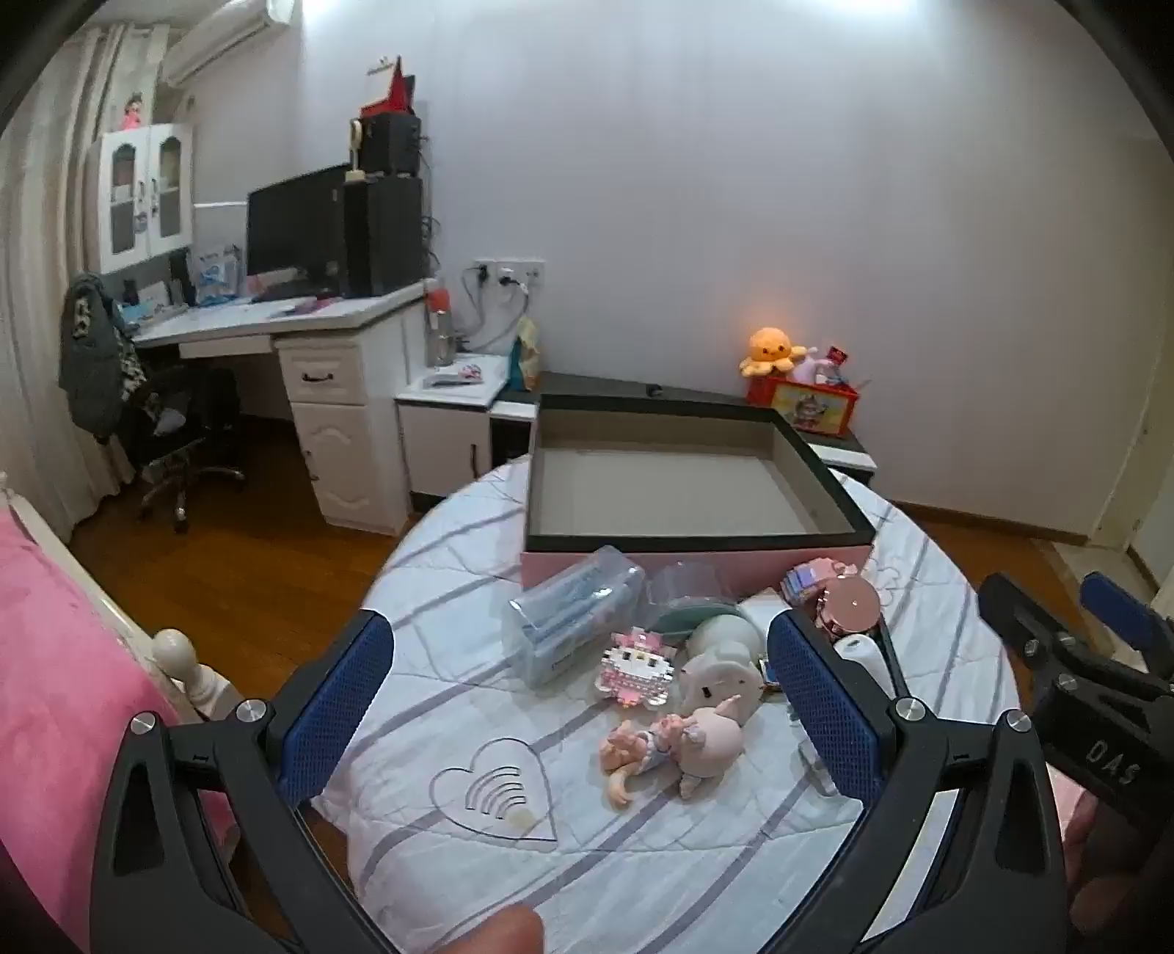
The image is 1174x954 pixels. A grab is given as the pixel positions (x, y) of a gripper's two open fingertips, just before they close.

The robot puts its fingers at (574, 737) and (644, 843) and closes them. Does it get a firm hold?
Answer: No

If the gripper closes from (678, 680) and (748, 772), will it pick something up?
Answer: No

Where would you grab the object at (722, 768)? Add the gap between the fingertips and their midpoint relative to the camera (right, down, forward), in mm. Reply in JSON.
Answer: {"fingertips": [[654, 698], [721, 801]], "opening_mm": 73, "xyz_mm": [59, 141, 204]}

